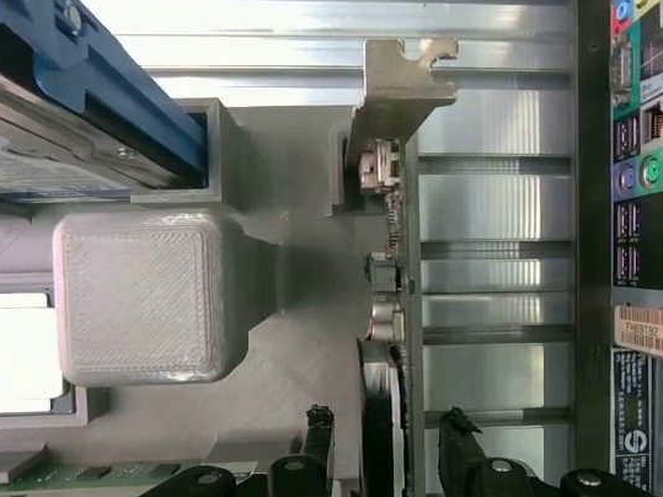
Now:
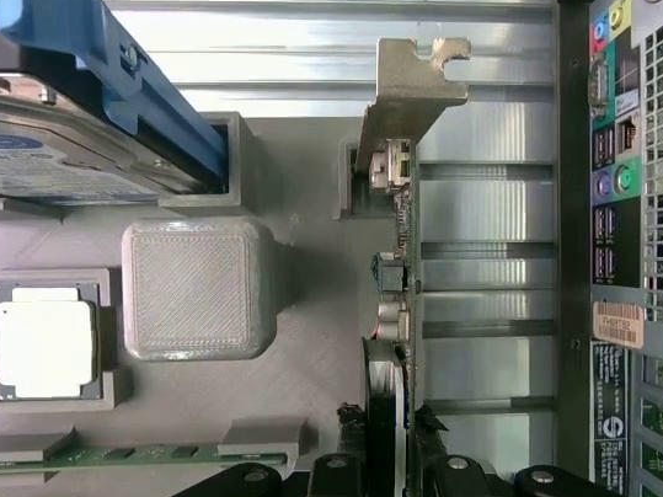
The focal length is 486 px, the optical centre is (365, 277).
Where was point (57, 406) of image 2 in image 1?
[26, 422]
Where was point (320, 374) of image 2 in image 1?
[314, 385]
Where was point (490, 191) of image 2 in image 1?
[500, 186]
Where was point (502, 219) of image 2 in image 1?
[514, 216]
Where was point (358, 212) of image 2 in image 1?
[353, 208]
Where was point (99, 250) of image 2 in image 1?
hidden
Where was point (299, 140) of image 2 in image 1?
[291, 131]
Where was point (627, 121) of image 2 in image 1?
[655, 107]
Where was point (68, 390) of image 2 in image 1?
[37, 404]
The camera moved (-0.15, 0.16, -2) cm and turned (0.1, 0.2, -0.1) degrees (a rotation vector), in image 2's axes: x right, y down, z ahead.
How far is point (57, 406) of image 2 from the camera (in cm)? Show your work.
Match in image 1: (26, 422)
Lens distortion: small
Corrected for the turn = (26, 422) rotated by (-0.1, -0.2, 0.1) degrees = (23, 423)
Disparity in x = 23 − 57 = -34 px
Pixels from centre = 23 − 365 = -342 px
Depth = (focal length × move right − pixels from centre × move ahead) ÷ disparity = (486 × (-0.15) − (-342) × (-2)) ÷ (-34) = (-72.9 − 684) ÷ (-34) = -756.9 ÷ (-34) = 22.3 cm
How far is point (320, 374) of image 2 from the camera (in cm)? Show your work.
Match in image 1: (314, 385)
Lens distortion: small
Corrected for the turn = (314, 385) rotated by (-0.1, -0.2, 0.1) degrees = (312, 386)
Disparity in y = 386 − 374 = 12 px
Pixels from centre = 386 − 277 = 109 px
Depth = (focal length × move down − pixels from centre × move ahead) ÷ disparity = (486 × 0.16 − 109 × (-2)) ÷ 12 = (77.76 − (-218)) ÷ 12 = 295.76 ÷ 12 = 24.6 cm
